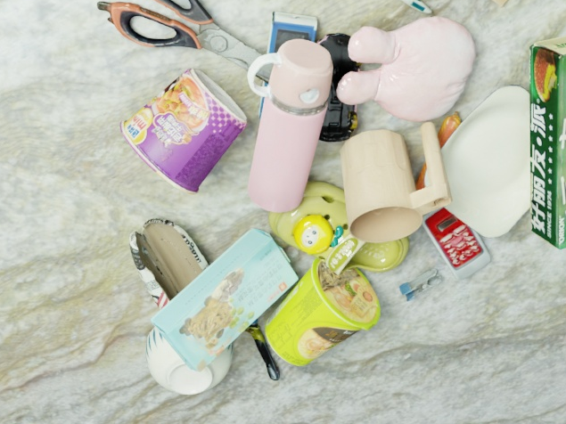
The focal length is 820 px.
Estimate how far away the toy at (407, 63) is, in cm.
88.0
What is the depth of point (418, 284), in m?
1.07
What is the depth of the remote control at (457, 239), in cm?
104.0
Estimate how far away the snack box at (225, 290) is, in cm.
98.9
